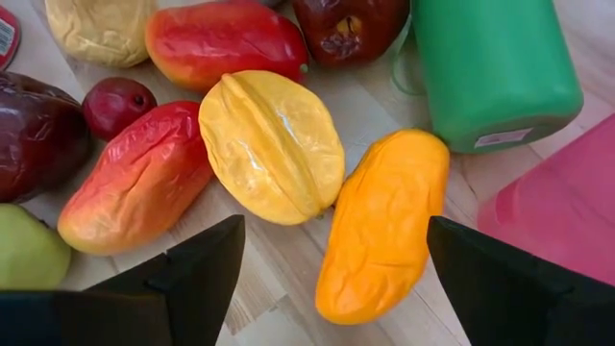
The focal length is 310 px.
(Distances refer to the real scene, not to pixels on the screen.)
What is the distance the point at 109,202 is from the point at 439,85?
20.4cm

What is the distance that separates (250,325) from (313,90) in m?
0.169

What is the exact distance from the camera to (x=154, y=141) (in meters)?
0.185

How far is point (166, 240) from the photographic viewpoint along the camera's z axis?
22.1 cm

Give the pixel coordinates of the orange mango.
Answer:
(381,223)

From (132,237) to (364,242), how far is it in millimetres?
139

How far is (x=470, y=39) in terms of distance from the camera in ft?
0.562

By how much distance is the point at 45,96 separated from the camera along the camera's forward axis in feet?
0.674

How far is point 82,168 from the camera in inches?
9.38

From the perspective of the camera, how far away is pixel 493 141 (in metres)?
0.187

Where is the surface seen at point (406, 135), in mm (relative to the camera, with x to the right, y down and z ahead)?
(56, -22, 177)

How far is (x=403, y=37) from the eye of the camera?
0.235 meters

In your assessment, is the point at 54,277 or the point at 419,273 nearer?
the point at 419,273

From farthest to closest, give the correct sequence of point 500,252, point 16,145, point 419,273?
point 16,145 → point 419,273 → point 500,252

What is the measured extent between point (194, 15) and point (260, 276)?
0.579 feet

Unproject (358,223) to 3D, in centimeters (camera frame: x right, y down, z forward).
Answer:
(2.7, 2.5, 16.3)

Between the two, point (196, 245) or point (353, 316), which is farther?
point (353, 316)

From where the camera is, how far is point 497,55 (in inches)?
6.46
